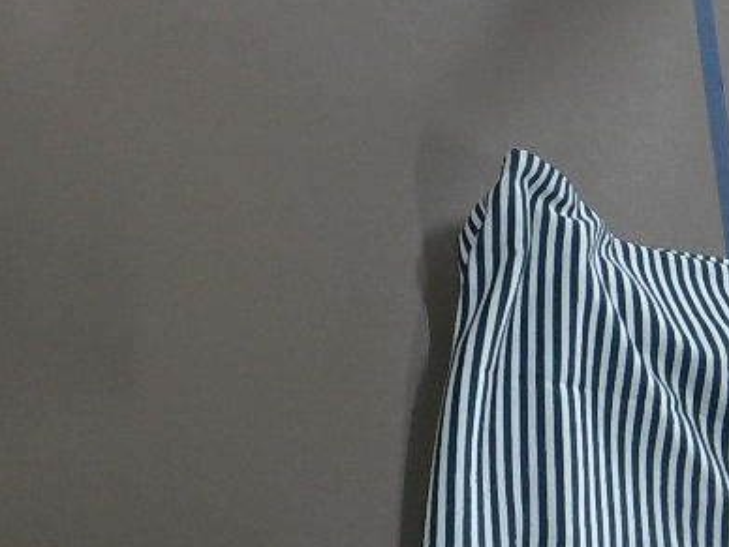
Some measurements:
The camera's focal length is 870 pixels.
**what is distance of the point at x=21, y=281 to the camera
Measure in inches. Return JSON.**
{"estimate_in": 12.6}

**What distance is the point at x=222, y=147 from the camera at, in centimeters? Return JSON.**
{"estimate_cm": 35.8}

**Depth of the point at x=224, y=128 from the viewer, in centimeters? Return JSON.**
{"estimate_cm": 36.1}

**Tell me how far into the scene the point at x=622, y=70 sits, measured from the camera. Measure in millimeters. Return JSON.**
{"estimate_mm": 420}

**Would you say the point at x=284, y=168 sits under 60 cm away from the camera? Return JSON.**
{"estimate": true}

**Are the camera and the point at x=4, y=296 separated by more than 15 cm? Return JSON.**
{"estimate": true}

